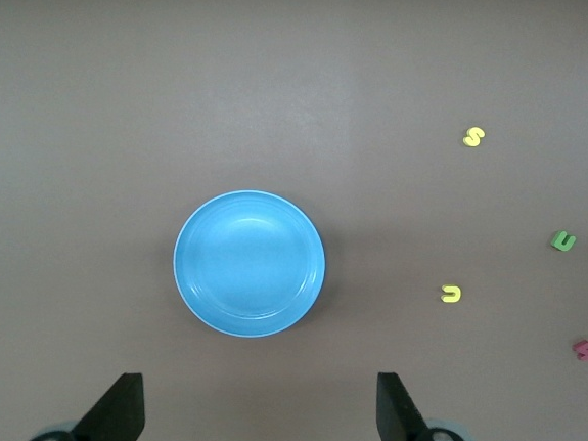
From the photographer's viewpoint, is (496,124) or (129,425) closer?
(129,425)

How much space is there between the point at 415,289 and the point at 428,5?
1.210ft

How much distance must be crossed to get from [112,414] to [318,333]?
1.497 feet

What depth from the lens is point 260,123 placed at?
519mm

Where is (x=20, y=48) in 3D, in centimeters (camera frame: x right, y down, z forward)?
(-34.9, -21.9, 50.1)

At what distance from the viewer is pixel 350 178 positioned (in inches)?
20.91

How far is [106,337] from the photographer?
55.2 cm

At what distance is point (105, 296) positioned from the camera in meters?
0.55

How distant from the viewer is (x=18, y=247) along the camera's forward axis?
534mm

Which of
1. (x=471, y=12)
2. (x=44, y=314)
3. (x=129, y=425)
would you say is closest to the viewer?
(x=129, y=425)

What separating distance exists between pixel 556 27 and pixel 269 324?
533mm

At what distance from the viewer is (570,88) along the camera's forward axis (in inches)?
20.58

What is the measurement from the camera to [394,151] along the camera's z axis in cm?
52.8

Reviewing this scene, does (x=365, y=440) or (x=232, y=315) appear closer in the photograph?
(x=232, y=315)

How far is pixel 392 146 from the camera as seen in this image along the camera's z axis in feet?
1.73

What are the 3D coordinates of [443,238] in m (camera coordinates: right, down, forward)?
(0.204, 0.025, 0.544)

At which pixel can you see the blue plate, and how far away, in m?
(249,264), 0.537 m

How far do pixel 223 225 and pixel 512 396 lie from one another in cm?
48.9
